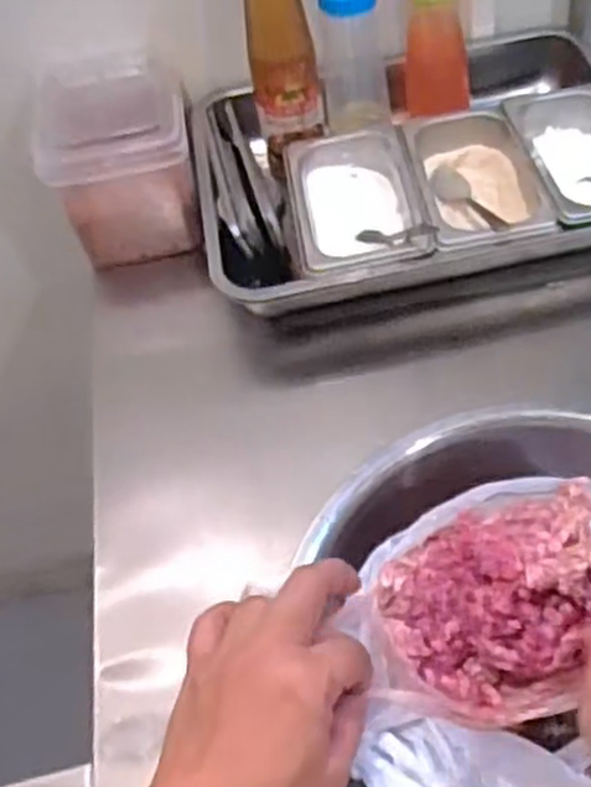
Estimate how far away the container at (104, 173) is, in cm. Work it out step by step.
Edge pixels: (115, 54), (115, 266)
Physical size ≈ 18.8 cm
Apparent size = 266 - 54 = 212 px
Focal length ≈ 880 px
Distance from the camera = focal length * physical size / apparent size = 880 * 18.8 / 212 = 78.0 cm
